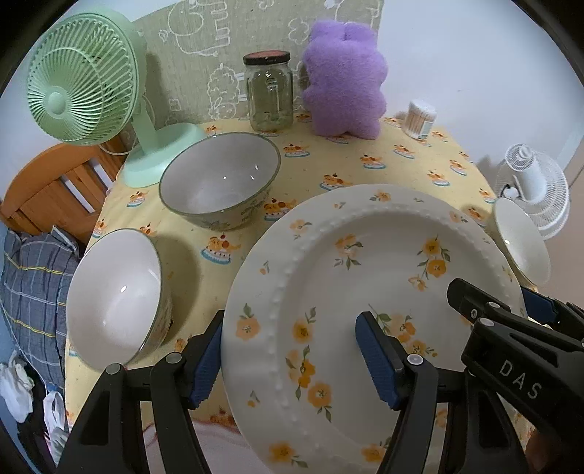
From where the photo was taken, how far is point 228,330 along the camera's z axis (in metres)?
0.096

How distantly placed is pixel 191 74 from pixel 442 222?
0.452 m

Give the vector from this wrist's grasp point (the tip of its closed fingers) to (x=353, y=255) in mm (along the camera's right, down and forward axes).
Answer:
(37, -34, 6)

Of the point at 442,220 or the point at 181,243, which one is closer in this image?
the point at 442,220

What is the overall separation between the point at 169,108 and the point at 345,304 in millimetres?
477

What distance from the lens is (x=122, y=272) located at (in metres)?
0.174

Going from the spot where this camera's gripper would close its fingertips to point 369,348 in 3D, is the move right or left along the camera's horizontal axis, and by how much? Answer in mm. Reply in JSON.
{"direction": "right", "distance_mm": 34}

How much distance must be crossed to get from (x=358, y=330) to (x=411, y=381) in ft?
0.161

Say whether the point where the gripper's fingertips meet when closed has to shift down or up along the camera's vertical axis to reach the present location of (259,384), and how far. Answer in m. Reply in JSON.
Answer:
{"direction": "down", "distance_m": 0.021}

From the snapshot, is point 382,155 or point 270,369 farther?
point 382,155

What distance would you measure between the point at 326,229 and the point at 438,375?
95mm

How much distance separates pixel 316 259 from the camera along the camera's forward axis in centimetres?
12.5

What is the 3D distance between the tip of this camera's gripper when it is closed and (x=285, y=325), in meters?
0.027

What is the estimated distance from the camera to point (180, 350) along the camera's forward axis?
0.178 metres

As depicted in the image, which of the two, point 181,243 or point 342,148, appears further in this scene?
point 342,148

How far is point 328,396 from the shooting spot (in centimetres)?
9.7

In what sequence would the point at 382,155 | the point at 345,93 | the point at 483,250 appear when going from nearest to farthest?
1. the point at 483,250
2. the point at 345,93
3. the point at 382,155

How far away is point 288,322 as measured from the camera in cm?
10.6

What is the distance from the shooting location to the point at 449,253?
134mm

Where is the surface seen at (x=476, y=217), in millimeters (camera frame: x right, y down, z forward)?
(276, -57, 255)

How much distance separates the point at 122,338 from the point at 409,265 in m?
0.263

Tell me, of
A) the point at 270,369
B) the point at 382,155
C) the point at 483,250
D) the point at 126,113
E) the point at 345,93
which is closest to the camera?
the point at 270,369

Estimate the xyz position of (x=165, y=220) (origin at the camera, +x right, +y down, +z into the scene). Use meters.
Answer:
(-0.166, -0.043, 0.251)

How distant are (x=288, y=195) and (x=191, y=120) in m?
0.308

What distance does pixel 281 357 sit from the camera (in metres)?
0.093

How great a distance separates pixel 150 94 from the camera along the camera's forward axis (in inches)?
11.38

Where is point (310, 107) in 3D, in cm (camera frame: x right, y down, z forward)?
(2.5, -23.4, 29.9)
